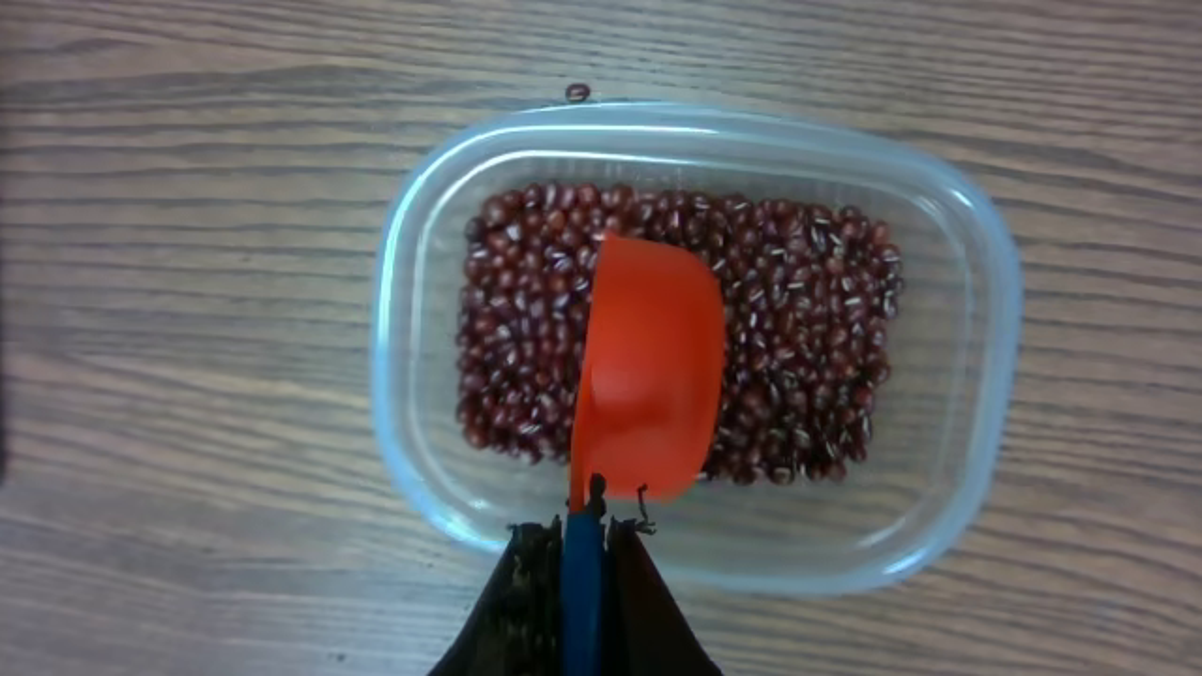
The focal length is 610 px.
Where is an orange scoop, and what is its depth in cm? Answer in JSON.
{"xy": [658, 325], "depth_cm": 12.2}
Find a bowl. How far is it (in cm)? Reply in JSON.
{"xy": [802, 537], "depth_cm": 23.2}
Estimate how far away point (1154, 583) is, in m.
0.227
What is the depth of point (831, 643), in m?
0.237
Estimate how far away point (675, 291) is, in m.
0.127
